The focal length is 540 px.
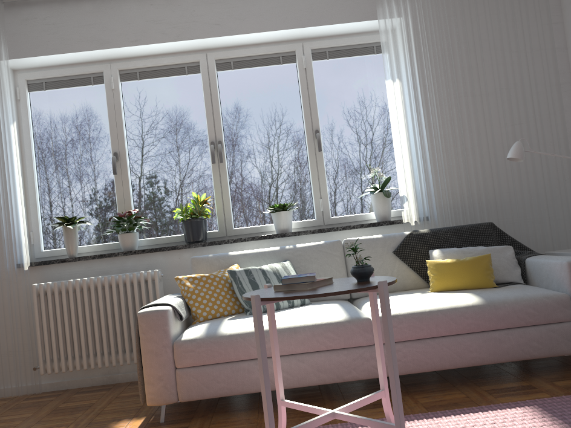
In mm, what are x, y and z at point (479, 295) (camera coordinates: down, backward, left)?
(445, -2936, -1063)

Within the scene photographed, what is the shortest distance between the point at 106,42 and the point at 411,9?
89.6 inches

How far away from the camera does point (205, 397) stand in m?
2.75

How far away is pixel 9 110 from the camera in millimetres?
3855

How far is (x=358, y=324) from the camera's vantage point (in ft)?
9.12

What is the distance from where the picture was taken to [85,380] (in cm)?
383

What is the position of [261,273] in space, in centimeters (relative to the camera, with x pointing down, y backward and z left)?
(37, -329, 15)

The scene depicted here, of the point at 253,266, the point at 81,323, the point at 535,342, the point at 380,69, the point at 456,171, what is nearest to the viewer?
the point at 535,342

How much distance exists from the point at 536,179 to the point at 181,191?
2663mm

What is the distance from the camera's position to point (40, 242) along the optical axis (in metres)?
4.11

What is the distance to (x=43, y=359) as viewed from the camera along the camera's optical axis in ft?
12.0

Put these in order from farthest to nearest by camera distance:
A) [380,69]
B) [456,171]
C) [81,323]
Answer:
1. [380,69]
2. [456,171]
3. [81,323]

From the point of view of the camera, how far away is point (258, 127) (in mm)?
4237

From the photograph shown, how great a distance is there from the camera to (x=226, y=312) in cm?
320

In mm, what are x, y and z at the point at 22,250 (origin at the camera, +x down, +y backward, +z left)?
(261, -3806, 1873)

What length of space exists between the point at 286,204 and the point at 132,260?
1.20 metres

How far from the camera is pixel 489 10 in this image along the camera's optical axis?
3.97 m

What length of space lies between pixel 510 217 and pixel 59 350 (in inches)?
131

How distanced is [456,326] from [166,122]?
2.67 meters

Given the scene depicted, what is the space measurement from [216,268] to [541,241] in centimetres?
234

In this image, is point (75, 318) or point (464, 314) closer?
point (464, 314)

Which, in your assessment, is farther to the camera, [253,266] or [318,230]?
[318,230]

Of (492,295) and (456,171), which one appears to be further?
(456,171)
